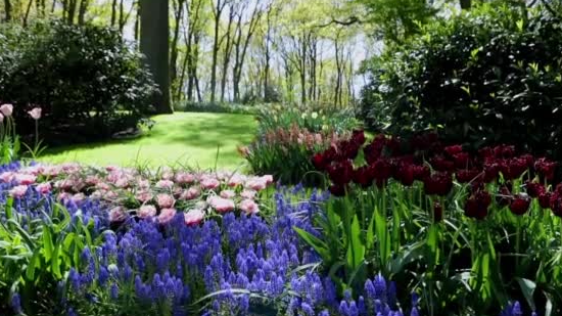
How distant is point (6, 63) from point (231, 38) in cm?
3337

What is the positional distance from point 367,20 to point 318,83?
110 ft

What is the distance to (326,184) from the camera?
329cm

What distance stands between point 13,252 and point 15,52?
25.0 ft

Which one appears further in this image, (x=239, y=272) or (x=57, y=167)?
(x=57, y=167)

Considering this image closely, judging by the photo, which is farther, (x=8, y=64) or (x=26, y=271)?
(x=8, y=64)

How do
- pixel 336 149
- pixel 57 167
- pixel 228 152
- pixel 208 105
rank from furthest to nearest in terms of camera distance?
pixel 208 105 → pixel 228 152 → pixel 57 167 → pixel 336 149

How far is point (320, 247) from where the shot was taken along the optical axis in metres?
2.21

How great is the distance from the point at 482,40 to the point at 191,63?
33.7 meters

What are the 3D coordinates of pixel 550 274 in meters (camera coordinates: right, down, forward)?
(1.10, 0.48, 2.03)

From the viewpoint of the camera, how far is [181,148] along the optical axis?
27.8ft

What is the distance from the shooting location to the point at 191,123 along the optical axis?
1138cm

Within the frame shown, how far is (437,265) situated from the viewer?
2132mm

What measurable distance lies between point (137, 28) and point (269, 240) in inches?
1143

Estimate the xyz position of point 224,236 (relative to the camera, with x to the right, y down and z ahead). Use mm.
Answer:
(-318, 441, 2792)

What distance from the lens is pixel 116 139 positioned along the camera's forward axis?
31.0 feet

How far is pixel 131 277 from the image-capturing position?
220cm

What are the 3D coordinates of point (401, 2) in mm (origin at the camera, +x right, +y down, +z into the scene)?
(3482, -4504, 14494)

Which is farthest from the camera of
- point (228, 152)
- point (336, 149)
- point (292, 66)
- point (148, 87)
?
point (292, 66)

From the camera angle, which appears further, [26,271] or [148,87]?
[148,87]

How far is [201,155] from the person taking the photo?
309 inches

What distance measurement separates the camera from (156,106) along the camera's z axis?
12.6 metres

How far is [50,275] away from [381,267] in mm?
1533
